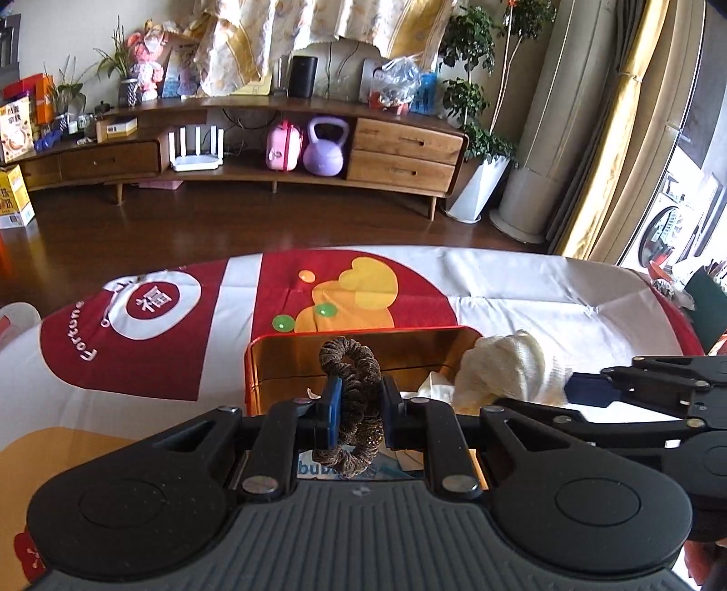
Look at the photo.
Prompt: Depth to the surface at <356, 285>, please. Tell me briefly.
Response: The depth of the surface at <356, 285> is 37.6 centimeters.

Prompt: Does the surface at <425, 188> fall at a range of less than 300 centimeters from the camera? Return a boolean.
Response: true

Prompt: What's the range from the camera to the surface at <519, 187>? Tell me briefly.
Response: The depth at the surface at <519, 187> is 157.6 centimeters.

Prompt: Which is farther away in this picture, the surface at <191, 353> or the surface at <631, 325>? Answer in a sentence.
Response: Checking the surface at <191, 353> against the surface at <631, 325>, the farther from the camera turns out to be the surface at <631, 325>.

